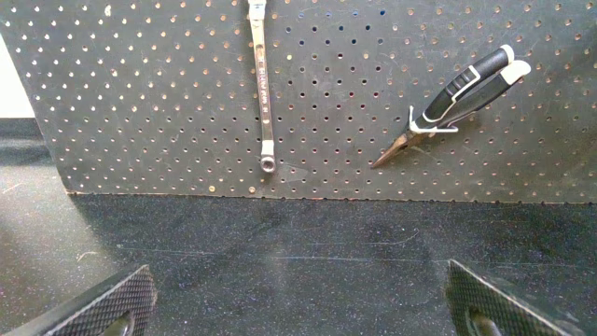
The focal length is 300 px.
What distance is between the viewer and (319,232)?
0.331 metres

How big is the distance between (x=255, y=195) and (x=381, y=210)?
159 mm

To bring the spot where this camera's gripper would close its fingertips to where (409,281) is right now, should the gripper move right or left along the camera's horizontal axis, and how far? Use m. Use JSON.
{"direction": "right", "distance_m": 0.106}

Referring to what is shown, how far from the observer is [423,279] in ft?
0.894

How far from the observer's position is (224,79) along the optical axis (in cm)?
32.7

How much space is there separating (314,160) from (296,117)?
0.186 ft

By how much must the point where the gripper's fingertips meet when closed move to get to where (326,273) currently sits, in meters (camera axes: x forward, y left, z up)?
(0.187, -0.032, -0.062)

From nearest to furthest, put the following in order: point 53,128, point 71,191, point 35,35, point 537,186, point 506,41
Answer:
1. point 506,41
2. point 35,35
3. point 537,186
4. point 53,128
5. point 71,191

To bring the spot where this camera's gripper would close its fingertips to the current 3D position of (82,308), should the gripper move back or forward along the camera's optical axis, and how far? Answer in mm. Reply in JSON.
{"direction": "back", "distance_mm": 25}

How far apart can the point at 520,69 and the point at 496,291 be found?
0.864ft

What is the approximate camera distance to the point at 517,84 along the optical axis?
0.302 m

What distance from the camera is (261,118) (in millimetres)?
339

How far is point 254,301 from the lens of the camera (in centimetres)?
26.1

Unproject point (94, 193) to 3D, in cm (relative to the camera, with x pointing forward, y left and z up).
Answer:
(41.3, 27.2, -3.4)

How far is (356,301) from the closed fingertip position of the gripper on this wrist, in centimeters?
18.6

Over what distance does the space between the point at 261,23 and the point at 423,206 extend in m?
0.273

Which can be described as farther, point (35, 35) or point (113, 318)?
point (35, 35)

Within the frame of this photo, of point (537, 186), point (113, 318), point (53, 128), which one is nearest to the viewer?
point (113, 318)

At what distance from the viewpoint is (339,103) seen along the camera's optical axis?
328mm

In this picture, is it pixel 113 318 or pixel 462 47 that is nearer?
pixel 113 318

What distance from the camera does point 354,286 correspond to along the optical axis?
0.885ft

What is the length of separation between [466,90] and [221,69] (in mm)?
240

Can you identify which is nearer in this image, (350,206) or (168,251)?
(168,251)

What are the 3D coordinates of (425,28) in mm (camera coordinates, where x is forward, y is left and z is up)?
(288, -129, 135)

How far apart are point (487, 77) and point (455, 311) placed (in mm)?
242

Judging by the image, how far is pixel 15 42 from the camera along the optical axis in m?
0.329

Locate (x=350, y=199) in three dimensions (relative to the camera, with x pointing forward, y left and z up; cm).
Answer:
(38.1, -7.3, -3.8)
